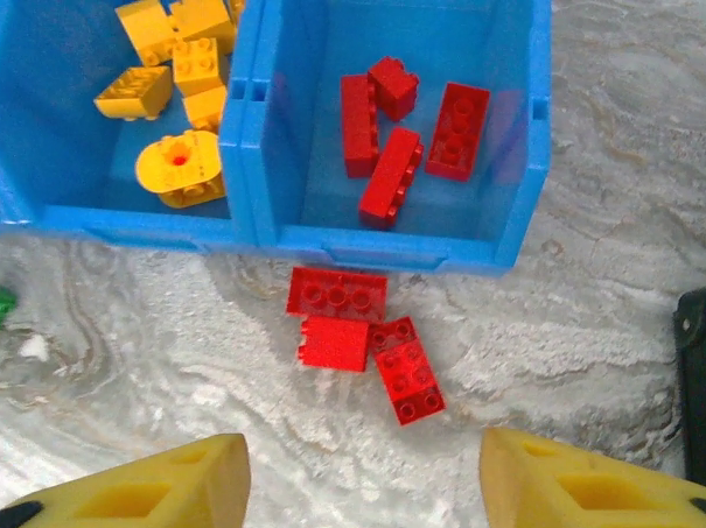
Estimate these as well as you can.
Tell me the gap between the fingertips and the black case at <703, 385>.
The gap from the gripper tips to the black case at <703, 385> is around 11 inches.
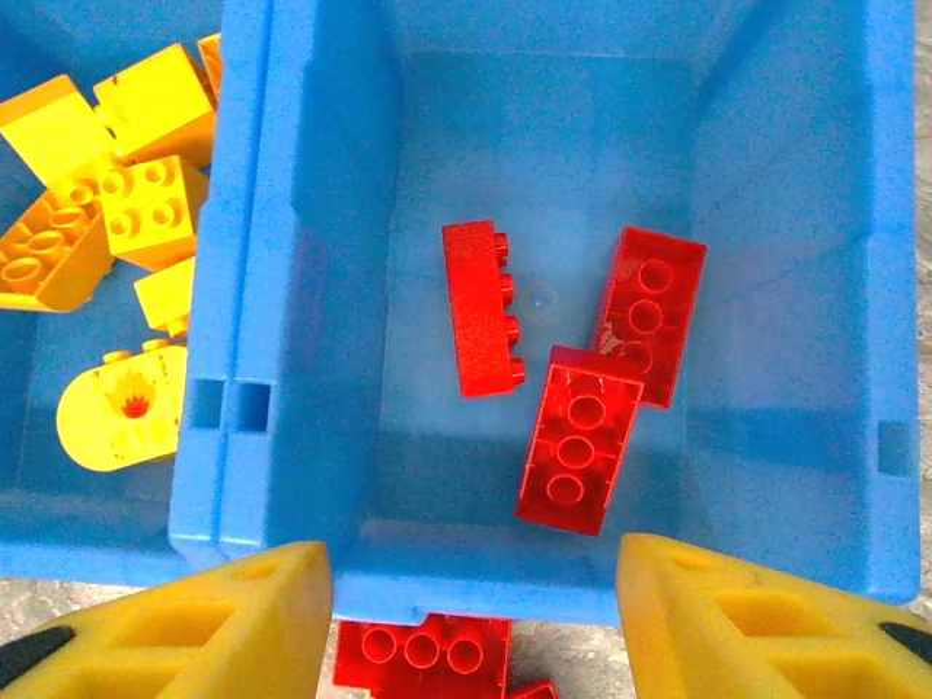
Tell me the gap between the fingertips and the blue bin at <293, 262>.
The gap from the gripper tips to the blue bin at <293, 262> is around 3 inches.
